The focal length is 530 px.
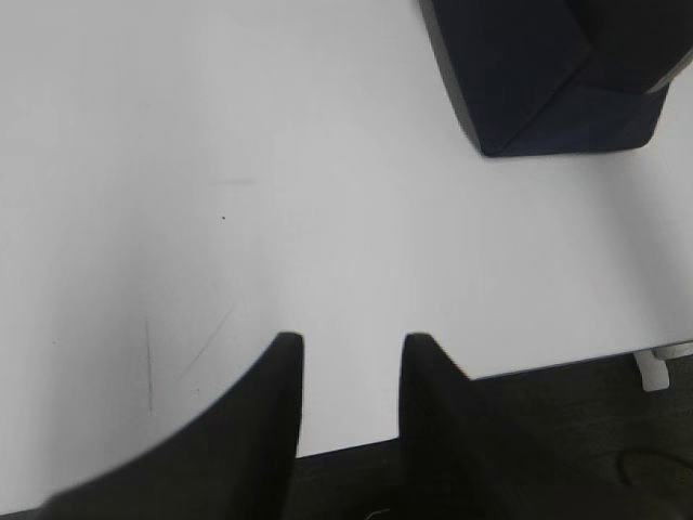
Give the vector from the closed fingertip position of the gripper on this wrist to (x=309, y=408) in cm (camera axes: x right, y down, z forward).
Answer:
(-2.5, 6.7, 19.7)

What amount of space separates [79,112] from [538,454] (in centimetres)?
40.0

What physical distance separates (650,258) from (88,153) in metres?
0.403

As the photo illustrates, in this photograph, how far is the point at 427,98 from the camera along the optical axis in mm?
424

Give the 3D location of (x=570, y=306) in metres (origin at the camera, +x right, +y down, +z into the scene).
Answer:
(0.151, 0.043, 0.363)

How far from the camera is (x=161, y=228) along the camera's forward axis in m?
0.355

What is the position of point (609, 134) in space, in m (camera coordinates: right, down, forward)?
(0.191, -0.078, 0.391)

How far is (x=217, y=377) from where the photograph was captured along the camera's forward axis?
319 millimetres

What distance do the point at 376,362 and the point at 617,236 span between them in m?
0.202

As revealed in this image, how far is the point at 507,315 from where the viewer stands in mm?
355

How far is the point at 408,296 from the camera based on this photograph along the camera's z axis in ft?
1.160

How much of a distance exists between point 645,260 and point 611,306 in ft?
0.158

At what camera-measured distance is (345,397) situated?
0.322m

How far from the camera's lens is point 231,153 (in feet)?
1.260

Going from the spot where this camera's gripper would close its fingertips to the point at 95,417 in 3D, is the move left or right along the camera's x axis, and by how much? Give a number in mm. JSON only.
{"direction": "left", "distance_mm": 144}

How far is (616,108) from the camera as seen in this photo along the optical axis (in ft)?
1.166

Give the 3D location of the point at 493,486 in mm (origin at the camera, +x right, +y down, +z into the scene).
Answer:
(17, 29, 63)

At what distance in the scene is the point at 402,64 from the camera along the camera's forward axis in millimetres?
435

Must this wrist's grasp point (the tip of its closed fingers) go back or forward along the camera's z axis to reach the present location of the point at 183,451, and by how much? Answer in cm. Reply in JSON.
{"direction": "back", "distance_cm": 5.1}

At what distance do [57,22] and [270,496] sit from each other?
0.451 m

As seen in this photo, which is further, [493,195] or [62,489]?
[493,195]

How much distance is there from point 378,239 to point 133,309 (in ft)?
0.538

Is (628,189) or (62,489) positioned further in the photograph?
(628,189)

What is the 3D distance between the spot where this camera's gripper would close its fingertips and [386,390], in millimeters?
215
